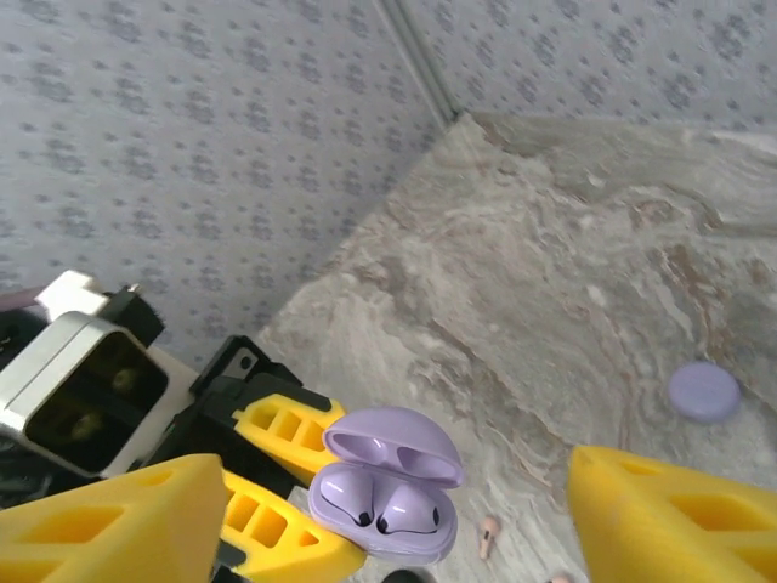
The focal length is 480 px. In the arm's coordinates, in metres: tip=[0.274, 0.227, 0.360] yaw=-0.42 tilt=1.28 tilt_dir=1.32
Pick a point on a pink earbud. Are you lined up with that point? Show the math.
Pink earbud: at (488, 532)
Going straight down, the gripper lands: below the picture
Gap right in the picture ≈ -0.091 m
Gap up in the picture ≈ 0.098 m
Picture right, in the arm's axes = (cos(yaw), sin(yaw)) = (cos(-0.42), sin(-0.42)) = (0.913, -0.408)
Picture up, in the arm's axes = (-sin(yaw), cos(yaw)) = (0.408, 0.913)
Move = gap right * picture right + gap up * picture up = -0.091 * (0.913, -0.408) + 0.098 * (0.408, 0.913) = (-0.043, 0.127) m
Goal = tip + move = (0.274, 0.227) + (-0.043, 0.127) = (0.231, 0.354) m
Length of the move = sqrt((-0.043)^2 + 0.127^2) = 0.134 m
Lined up (within 0.02 m)? 0.134 >= 0.02, so no
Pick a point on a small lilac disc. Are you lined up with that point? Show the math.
Small lilac disc: at (704, 391)
Going straight down, the gripper lands: below the picture
Gap right in the picture ≈ 0.107 m
Gap up in the picture ≈ 0.165 m
Picture right, in the arm's axes = (cos(yaw), sin(yaw)) = (cos(-0.42), sin(-0.42)) = (0.913, -0.408)
Picture up, in the arm's axes = (-sin(yaw), cos(yaw)) = (0.408, 0.913)
Move = gap right * picture right + gap up * picture up = 0.107 * (0.913, -0.408) + 0.165 * (0.408, 0.913) = (0.165, 0.107) m
Goal = tip + move = (0.274, 0.227) + (0.165, 0.107) = (0.439, 0.334) m
Length of the move = sqrt(0.165^2 + 0.107^2) = 0.197 m
Lined up (within 0.02 m)? 0.197 >= 0.02, so no
